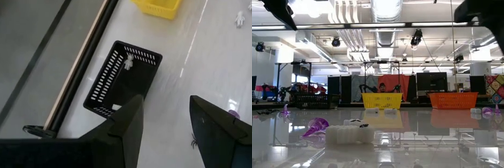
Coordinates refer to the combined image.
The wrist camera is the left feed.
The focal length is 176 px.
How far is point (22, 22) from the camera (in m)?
1.80
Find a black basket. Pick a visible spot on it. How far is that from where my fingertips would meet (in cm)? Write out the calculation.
Where the fingertips would meet: at (167, 103), depth ≈ 11.0 cm
Black basket: at (121, 79), depth ≈ 40.5 cm
Forward = object depth - fingertip depth = 40.5 - 11.0 = 29.5 cm
Right of the fingertips ≈ -7.9 cm
Down from the fingertips ≈ -0.4 cm
Distance = sqrt(forward^2 + right^2 + down^2) = sqrt(29.5^2 + (-7.9)^2 + (-0.4)^2) = 30.5 cm
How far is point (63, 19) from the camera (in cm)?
170.0
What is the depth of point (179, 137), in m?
0.35
